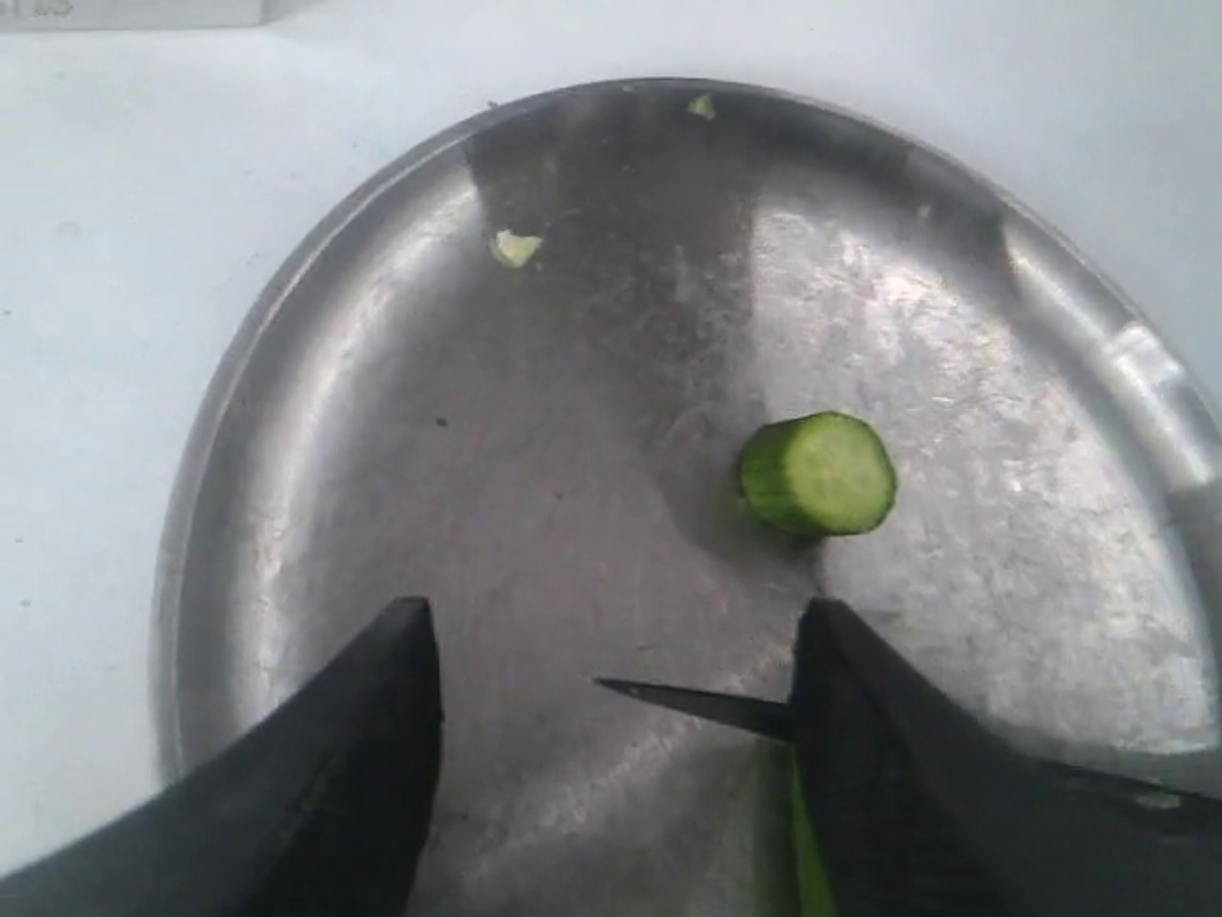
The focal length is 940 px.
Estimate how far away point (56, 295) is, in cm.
17.6
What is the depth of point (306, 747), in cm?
8.2
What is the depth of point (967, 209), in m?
0.251
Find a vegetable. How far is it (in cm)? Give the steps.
Position in the image: (816, 472)
Opposite edges: (739, 474), (894, 474)
Size in pixels = 894 − 739 = 155 px
Actual size ≈ 3.4 cm
Depth = focal length × actual size ÷ size in pixels = 940 × 3.4 ÷ 155 = 20.6 cm
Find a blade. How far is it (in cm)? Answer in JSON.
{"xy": [760, 717], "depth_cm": 18.9}
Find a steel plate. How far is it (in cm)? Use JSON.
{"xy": [468, 430], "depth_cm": 19.2}
